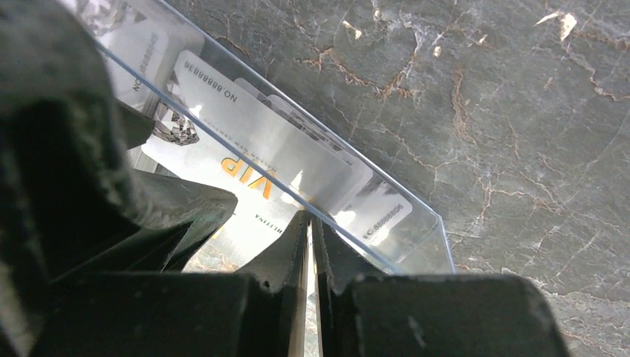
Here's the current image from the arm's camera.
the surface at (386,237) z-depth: 0.154 m
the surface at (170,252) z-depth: 0.094 m
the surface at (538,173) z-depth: 0.131 m
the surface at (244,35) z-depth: 0.139 m
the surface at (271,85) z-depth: 0.144 m
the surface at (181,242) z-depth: 0.101 m
